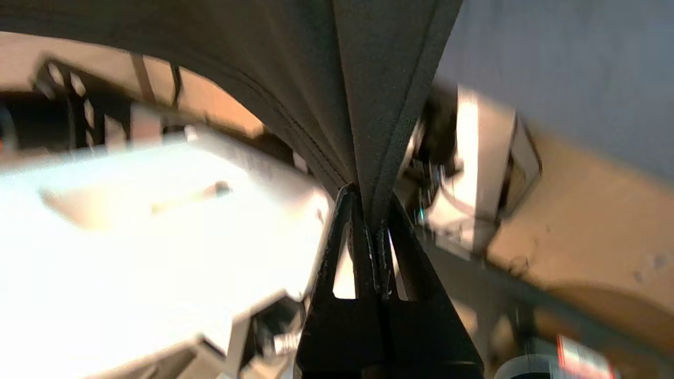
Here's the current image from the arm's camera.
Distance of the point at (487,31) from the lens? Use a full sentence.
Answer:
The photo places the point at (487,31) at a depth of 15.5 centimetres.
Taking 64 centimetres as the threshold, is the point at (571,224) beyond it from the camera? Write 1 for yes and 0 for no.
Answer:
1
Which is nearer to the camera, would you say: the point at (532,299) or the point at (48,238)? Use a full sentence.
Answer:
Comparing the point at (532,299) with the point at (48,238), the nearer to the camera is the point at (48,238).
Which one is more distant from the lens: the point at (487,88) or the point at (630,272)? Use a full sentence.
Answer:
Comparing the point at (487,88) with the point at (630,272), the object at greater depth is the point at (630,272).
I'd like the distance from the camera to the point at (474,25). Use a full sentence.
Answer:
The estimated depth of the point at (474,25) from the camera is 15.7 centimetres.
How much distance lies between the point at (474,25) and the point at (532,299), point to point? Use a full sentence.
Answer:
Between the point at (474,25) and the point at (532,299), the distance is 22.4 centimetres.
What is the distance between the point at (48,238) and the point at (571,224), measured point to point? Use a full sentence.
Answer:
Taking depth into account, the point at (48,238) and the point at (571,224) are 99.4 centimetres apart.
